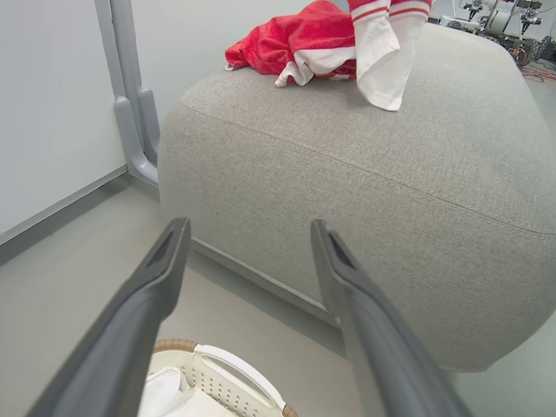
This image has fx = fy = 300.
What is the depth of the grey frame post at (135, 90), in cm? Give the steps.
Physical size ≈ 8.4 cm
Opposite edges: (115, 95), (150, 88)
Size in pixels = sqrt((150 - 115)^2 + (95 - 88)^2) = 36 px
Distance = focal length * physical size / size in pixels = 300 * 8.4 / 36 = 70.0 cm
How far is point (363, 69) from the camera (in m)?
0.356
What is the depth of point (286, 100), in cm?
39.8
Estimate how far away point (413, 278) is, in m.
0.335
